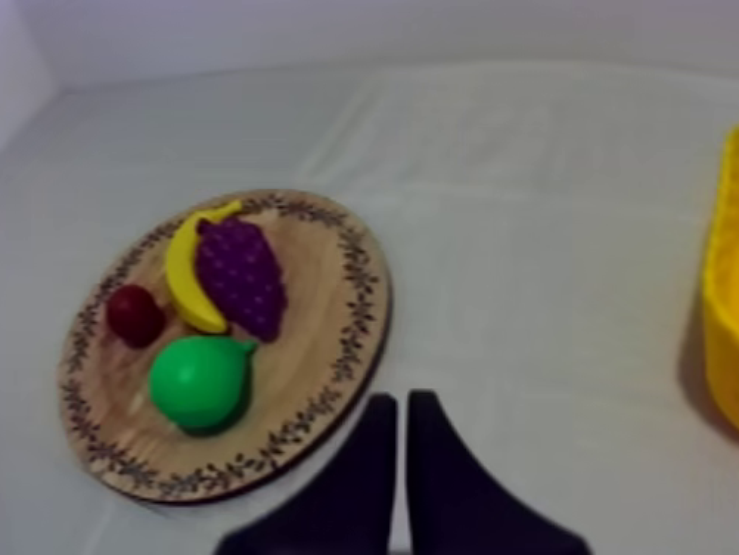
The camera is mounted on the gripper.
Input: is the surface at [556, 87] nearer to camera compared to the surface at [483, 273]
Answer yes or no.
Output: no
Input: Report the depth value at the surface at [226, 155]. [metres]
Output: 0.609 metres
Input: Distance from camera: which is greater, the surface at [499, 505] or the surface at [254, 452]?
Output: the surface at [254, 452]
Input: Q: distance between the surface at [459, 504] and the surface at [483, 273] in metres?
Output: 0.356 metres
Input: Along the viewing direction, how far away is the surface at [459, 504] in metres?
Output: 0.075 metres
